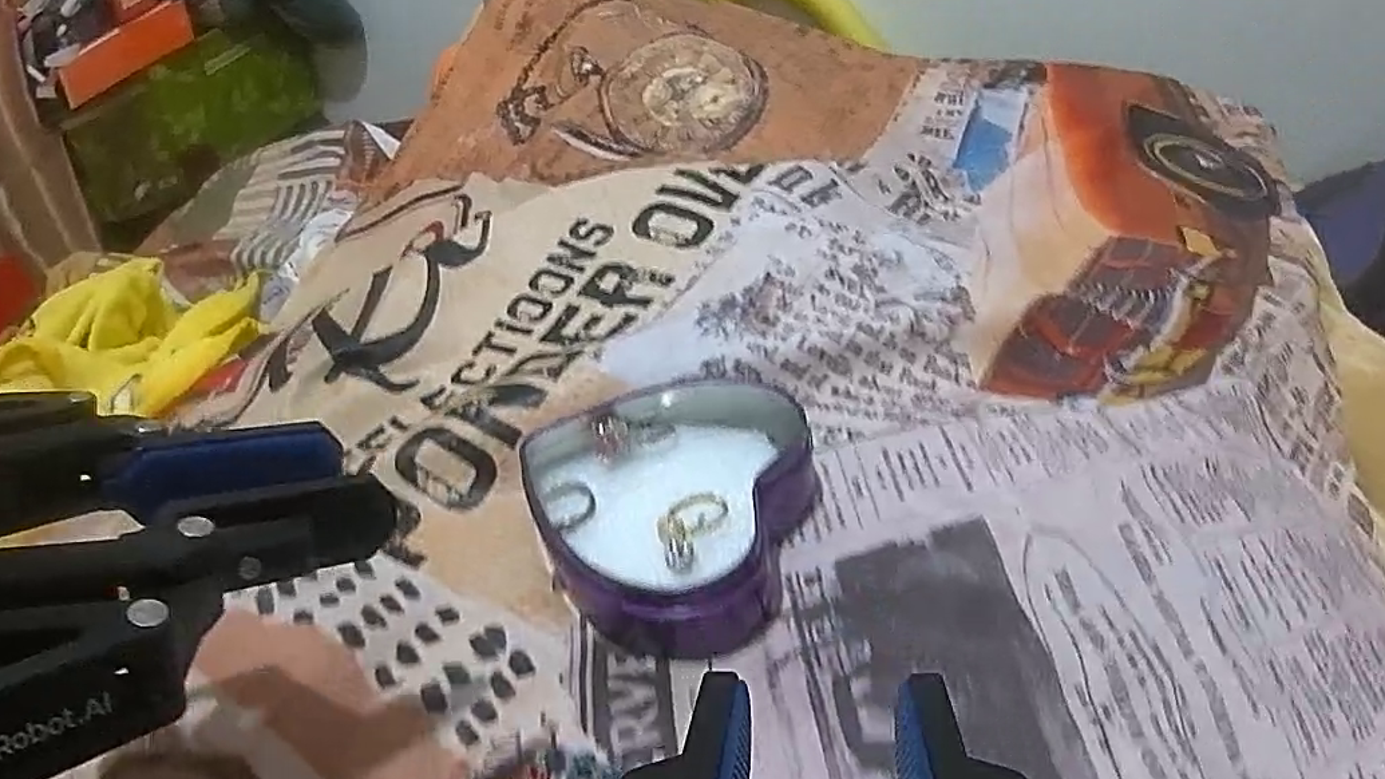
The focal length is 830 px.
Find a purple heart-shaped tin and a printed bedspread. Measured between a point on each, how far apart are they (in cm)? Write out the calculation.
Purple heart-shaped tin: pixel (764, 538), depth ≈ 24.9 cm
Printed bedspread: pixel (1172, 552), depth ≈ 26.6 cm
Difference in the image plane ≈ 13.9 cm
Depth difference = 26.6 − 24.9 = 1.7 cm
Total distance = √(difference in the image plane² + depth difference²) = √(13.9² + 1.7²) = 14.0 cm
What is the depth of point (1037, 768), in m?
0.213
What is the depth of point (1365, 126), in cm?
114.6
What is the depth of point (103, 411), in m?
0.456
